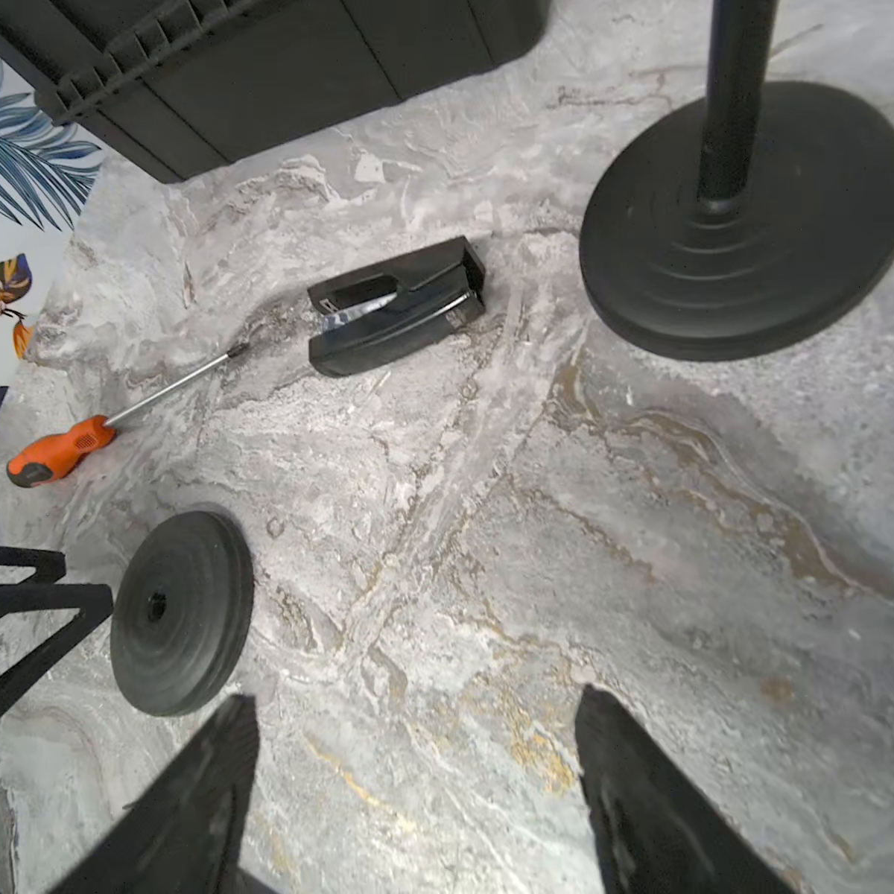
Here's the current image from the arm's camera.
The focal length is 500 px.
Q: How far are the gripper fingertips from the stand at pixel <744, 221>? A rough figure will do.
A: Distance is 20 centimetres.
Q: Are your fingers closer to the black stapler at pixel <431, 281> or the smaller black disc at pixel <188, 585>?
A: That's the black stapler.
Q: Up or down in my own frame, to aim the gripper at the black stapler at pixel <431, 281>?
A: In the end effector's frame, pointing straight at the black stapler at pixel <431, 281> requires the gripper to move up.
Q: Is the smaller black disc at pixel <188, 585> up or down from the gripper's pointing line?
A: For pointing at the smaller black disc at pixel <188, 585>, the required vertical shift in the end effector's frame is down.
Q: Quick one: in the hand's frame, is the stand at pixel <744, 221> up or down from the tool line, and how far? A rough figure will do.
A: In the gripper's frame, the vertical correction needed to align with the stand at pixel <744, 221> is 7 centimetres up.
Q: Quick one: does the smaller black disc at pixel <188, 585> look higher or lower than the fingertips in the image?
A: In the image, the smaller black disc at pixel <188, 585> appears higher than the fingertips.
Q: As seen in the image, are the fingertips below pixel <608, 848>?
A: No.
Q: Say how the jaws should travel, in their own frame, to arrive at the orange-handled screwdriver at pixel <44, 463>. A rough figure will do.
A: Go 31 centimetres left, 11 centimetres down and 30 centimetres forward.
